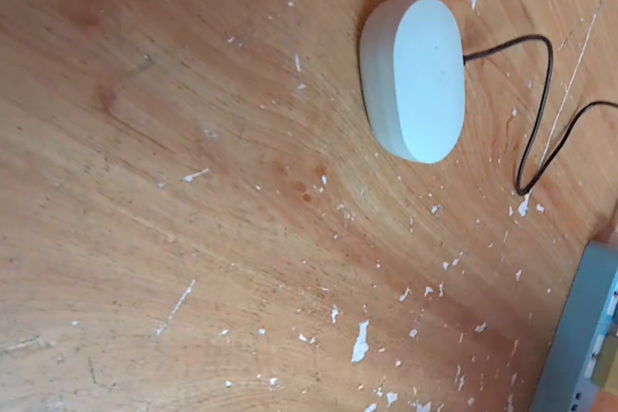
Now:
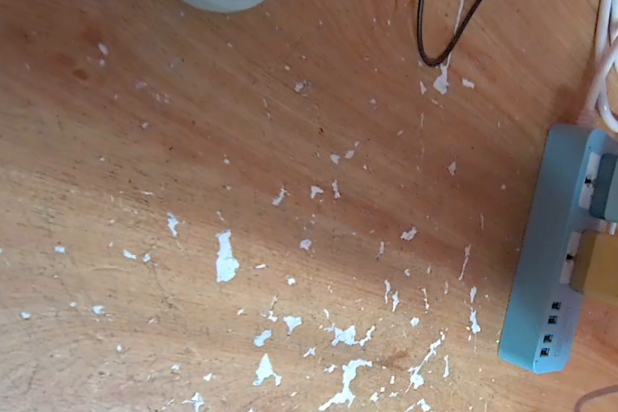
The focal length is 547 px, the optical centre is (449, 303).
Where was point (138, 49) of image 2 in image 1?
[344, 180]
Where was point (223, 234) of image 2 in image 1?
[363, 323]
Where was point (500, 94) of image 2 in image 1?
[559, 217]
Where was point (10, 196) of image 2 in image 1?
[242, 289]
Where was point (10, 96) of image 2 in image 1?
[262, 214]
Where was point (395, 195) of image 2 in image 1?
[478, 295]
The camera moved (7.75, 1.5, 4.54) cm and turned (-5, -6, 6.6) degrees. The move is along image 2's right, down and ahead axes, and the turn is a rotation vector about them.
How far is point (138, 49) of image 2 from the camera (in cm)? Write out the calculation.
Same point in image 1: (344, 180)
Lens distortion: small, but non-square pixels can throw off triangulation
Depth by eye: about 18.2 cm
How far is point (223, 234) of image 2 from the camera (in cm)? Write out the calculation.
Same point in image 1: (363, 323)
Lens distortion: small
Without the rotation = (363, 323) rotated by (5, 6, -6.6) degrees = (421, 282)
Disparity in x = 421 - 223 = 198 px
Pixels from centre = 421 - 449 = -28 px
Depth = (focal length * move right - pixels from centre * move ahead) / disparity = (547 * 7.75 - (-28) * 4.54) / 198 = (4239.25 - (-127.12)) / 198 = 4366.37 / 198 = 22.1 cm
